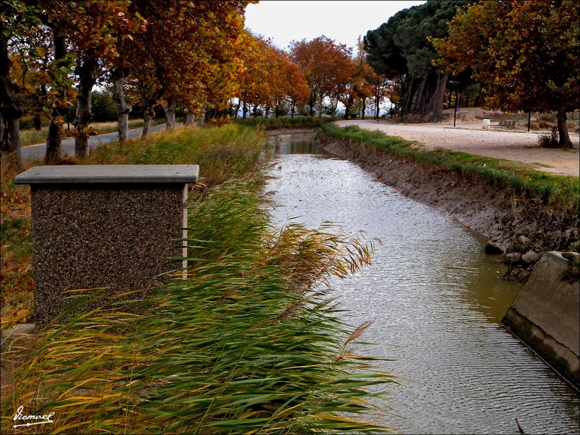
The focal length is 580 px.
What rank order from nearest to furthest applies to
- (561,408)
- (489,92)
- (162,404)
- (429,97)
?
(162,404)
(561,408)
(489,92)
(429,97)

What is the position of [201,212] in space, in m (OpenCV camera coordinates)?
(-1.09, -0.07, 7.11)

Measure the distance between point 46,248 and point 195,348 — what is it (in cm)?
185

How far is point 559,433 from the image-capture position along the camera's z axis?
15.1 feet

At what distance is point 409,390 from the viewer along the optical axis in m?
5.16

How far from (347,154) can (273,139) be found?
1848cm

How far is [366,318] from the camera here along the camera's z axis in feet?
22.3

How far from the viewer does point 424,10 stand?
48.5 meters

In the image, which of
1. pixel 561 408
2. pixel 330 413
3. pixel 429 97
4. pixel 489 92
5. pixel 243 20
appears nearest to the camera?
pixel 330 413

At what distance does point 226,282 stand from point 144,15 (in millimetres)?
7762

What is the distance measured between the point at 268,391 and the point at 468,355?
10.8 feet

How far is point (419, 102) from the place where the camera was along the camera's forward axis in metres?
51.5

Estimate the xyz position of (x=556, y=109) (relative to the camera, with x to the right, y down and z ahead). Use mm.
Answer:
(8747, -3542, 19047)

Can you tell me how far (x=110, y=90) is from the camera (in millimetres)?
31516

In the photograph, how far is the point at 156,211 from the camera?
4.84 m

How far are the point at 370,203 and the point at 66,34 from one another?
8.40 m

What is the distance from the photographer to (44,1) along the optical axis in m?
8.09

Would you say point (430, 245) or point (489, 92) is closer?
point (430, 245)

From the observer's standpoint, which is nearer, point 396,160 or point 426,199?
point 426,199

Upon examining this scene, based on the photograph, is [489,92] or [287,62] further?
[287,62]

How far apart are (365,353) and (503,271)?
4196mm

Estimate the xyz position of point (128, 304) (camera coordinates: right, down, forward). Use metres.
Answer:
(-1.34, 0.72, 4.82)

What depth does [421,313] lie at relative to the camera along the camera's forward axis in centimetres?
708
